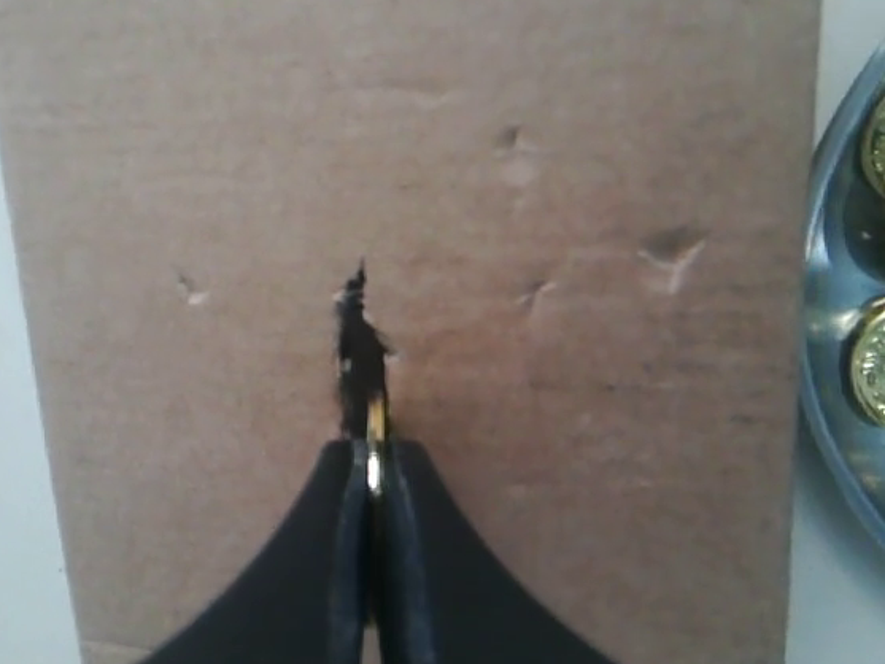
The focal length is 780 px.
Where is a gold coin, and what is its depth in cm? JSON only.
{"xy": [869, 345], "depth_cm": 19.8}
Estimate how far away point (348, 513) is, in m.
0.092
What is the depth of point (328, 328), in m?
0.135
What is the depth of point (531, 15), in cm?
11.5
